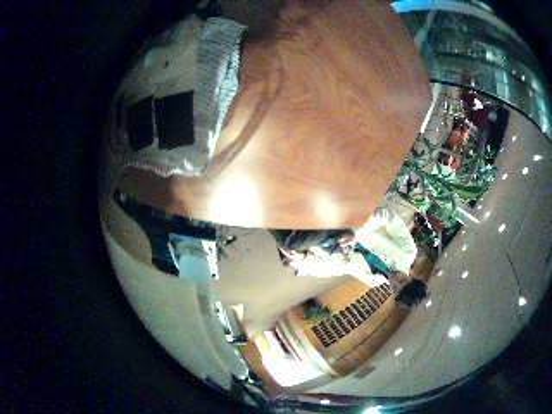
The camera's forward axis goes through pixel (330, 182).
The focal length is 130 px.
Work out how far the point at (407, 109) is from the camera's viewpoint. Answer: Approx. 31.3 cm
Which is closer to where the photo was taken from, the point at (257, 100) or the point at (250, 288)? Answer: The point at (257, 100)
What distance is the point at (245, 202) from the camera at? Answer: Approx. 19.1 cm
Is the point at (413, 135) nearer to the point the photo was taken from than the point at (307, 156)? (yes/no) Answer: No
Determine the distance from the point at (257, 100) to the point at (413, 135). Answer: Approx. 46.2 cm
